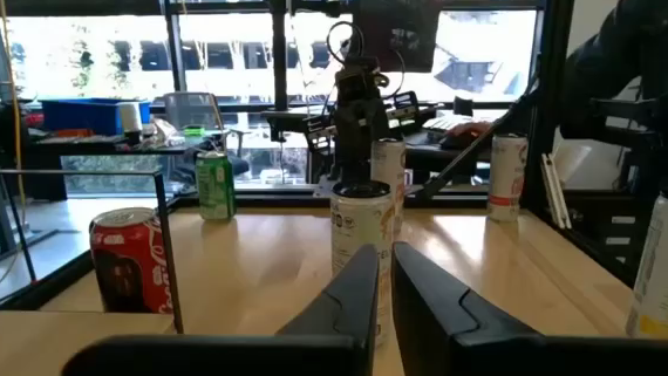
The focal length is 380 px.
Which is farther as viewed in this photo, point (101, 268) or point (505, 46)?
point (505, 46)

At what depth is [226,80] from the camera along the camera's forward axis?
3.326m

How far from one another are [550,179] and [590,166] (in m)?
2.949

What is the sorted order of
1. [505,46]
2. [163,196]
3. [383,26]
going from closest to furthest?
1. [163,196]
2. [383,26]
3. [505,46]

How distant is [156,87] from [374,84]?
3.230m

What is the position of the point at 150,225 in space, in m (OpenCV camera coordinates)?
(-0.178, 0.037, 0.371)

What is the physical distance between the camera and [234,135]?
330.4 centimetres

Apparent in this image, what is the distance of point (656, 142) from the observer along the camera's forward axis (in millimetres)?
700

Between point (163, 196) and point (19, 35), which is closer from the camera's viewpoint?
point (163, 196)

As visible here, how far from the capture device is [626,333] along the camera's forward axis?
355mm

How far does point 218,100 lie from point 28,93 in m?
1.641

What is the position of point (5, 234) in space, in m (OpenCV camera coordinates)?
(-2.216, 0.317, 2.582)

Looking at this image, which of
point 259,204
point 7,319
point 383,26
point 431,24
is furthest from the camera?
point 431,24

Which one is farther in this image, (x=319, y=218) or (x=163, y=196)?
(x=319, y=218)

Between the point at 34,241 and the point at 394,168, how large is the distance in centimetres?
318.8

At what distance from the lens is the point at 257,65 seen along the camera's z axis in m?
3.296

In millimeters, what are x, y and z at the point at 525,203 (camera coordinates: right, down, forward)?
(388, 31, 755)

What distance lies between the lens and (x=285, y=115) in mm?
1289

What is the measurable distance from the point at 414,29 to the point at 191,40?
8.476 ft

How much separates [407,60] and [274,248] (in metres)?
0.895

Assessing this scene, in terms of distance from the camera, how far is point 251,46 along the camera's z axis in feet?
10.678

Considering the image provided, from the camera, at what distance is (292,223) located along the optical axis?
27.29 inches

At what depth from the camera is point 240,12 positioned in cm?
317.2
